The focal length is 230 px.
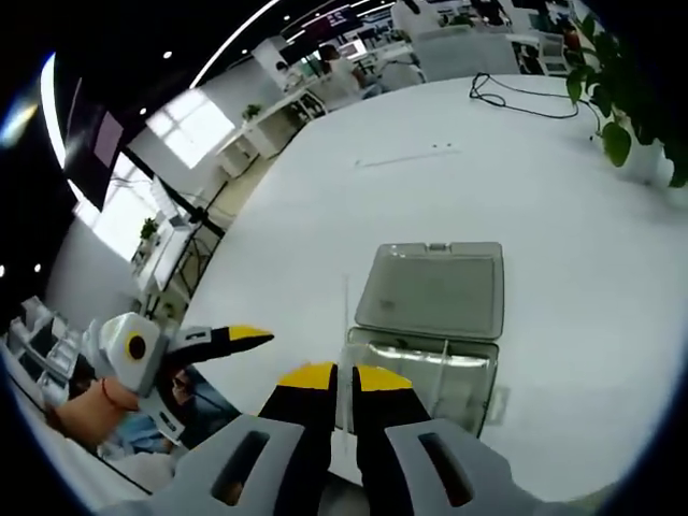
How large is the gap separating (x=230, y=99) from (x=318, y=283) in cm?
609.2

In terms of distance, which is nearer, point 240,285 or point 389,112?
point 240,285

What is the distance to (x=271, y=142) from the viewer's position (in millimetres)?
3306

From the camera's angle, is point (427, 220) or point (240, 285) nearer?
point (427, 220)

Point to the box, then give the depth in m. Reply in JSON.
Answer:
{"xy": [429, 323], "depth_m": 0.222}

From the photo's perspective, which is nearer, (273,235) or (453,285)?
(453,285)

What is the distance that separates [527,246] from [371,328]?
22.8 cm

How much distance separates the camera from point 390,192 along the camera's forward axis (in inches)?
16.11

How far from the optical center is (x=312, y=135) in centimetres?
86.0

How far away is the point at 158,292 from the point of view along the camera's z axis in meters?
1.872

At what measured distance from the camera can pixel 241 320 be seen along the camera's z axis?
1.409ft

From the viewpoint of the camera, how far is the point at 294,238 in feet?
1.591

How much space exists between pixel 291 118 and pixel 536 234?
4.410 m

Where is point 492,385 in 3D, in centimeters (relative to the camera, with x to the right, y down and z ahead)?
(12.8, 10.5, 14.4)

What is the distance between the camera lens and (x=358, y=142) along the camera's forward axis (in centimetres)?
60.1

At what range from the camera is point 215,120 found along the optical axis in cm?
388.2

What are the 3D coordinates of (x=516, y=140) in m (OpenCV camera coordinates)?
(0.353, -0.253, 0.315)

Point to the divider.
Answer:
(346, 316)

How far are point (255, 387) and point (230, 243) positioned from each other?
487 mm
